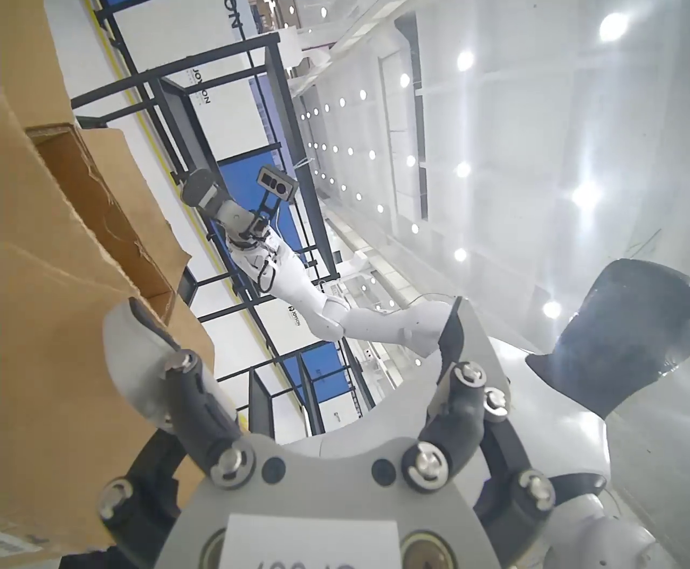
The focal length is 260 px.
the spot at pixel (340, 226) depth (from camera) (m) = 6.83
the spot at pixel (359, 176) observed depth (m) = 6.79
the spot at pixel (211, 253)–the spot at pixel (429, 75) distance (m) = 5.13
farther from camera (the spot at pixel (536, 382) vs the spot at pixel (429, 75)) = spot at pixel (429, 75)
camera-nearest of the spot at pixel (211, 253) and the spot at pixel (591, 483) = spot at pixel (591, 483)
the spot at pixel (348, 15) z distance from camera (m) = 4.63
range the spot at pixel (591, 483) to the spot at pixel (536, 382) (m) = 0.14
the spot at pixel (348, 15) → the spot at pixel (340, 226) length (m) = 4.24
